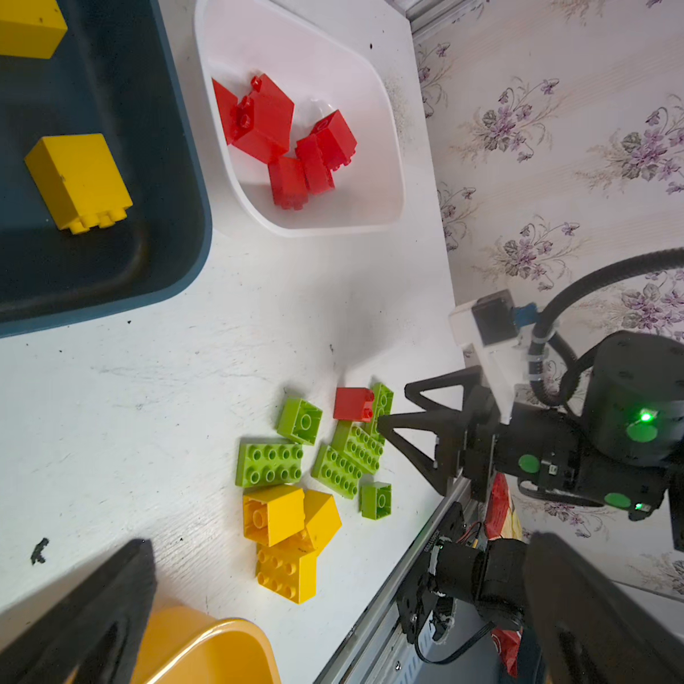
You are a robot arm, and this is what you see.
1. Sideways, where's the white plastic tray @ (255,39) compared to the fingertips in cm? Roughly is fine.
Left by 7 centimeters
2. How far away from the viewer does the white plastic tray sit in cm? Roughly is fine.
31 centimeters
